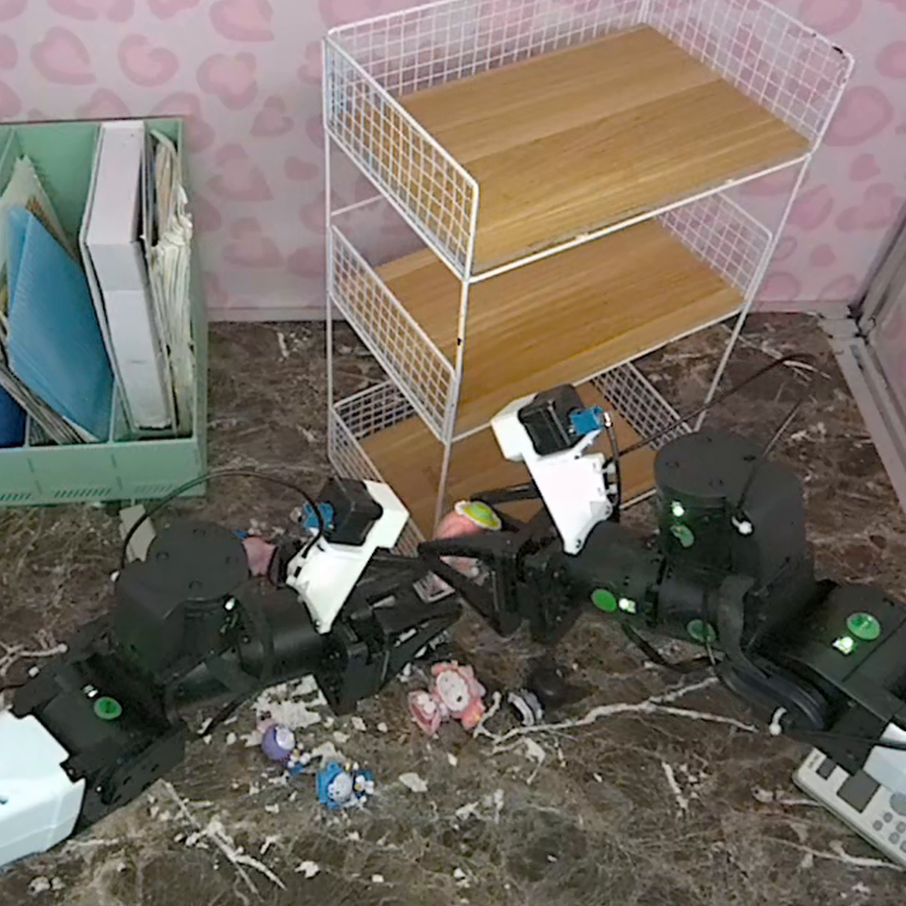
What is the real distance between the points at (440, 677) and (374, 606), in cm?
29.8
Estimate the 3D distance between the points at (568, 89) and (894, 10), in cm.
40.6
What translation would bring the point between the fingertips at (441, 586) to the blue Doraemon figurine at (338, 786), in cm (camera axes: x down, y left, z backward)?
18.8, 6.6, -14.6
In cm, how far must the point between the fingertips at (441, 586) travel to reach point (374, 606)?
8.2
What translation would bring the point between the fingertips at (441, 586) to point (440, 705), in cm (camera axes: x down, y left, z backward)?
13.3, -2.1, -18.5
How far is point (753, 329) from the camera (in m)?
1.222
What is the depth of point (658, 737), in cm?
91.0
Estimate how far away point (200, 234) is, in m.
1.192
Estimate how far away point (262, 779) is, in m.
0.890
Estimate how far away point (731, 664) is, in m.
0.547
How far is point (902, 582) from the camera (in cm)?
100.6
